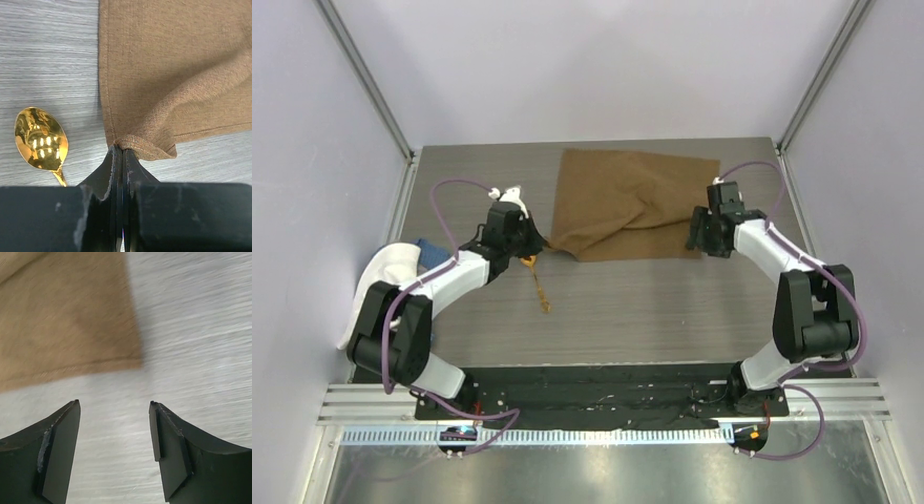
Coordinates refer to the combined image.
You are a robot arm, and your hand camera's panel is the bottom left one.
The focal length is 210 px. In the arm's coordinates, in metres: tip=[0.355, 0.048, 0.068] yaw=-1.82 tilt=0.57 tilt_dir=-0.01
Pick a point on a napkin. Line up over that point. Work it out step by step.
Napkin: at (37, 322)
Going straight down, the gripper lands at: (124, 382)
Gap right in the image ≈ -0.079 m
Gap up in the image ≈ 0.054 m
Image right, in the arm's axes = (cos(yaw), sin(yaw)) = (cos(-1.82), sin(-1.82)) = (-0.247, -0.969)
Image up, in the arm's axes = (-sin(yaw), cos(yaw)) = (0.969, -0.247)
Move = gap right × image right + gap up × image up = -0.079 × (-0.247, -0.969) + 0.054 × (0.969, -0.247) = (0.072, 0.063) m
Target = tip + move = (0.355, 0.048) + (0.072, 0.063) = (0.427, 0.111) m
Distance to move = √(0.072² + 0.063²) = 0.096 m
Already lined up (within 0.02 m)? 0.096 ≥ 0.02, so no
